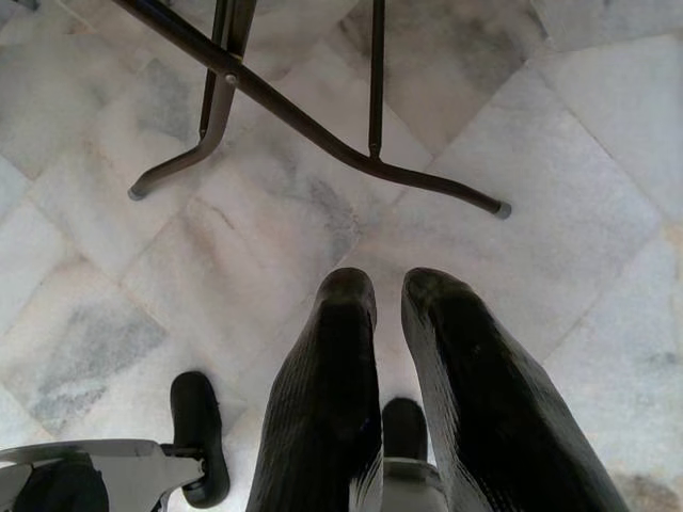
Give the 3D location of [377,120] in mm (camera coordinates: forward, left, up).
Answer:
(585, -48, 182)

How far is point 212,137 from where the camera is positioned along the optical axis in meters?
0.540

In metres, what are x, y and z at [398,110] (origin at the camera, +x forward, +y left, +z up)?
(0.740, -0.097, 0.246)

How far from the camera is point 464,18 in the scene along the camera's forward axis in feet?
2.528

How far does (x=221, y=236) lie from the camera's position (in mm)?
727

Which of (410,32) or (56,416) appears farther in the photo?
(410,32)

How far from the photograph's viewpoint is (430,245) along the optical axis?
684 mm

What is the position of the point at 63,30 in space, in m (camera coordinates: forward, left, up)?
(0.897, 0.583, 0.468)

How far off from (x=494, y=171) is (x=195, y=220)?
0.507m

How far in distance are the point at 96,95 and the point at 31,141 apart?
0.153 metres

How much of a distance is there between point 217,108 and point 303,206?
0.272 meters

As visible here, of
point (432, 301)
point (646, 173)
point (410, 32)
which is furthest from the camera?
point (410, 32)

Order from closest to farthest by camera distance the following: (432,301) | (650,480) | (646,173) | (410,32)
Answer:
(432,301), (650,480), (646,173), (410,32)

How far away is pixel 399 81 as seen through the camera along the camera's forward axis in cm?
75.3

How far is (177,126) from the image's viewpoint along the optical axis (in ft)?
2.588

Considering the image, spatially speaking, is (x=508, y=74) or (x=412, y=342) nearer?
(x=412, y=342)

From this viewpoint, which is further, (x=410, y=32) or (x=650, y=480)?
(x=410, y=32)

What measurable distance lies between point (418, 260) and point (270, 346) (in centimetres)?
26.9

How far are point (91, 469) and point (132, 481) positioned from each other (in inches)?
2.65

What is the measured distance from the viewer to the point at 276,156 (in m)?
0.747

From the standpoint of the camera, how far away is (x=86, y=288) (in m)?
0.737

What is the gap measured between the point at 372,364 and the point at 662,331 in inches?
28.80

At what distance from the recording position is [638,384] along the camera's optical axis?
0.620m
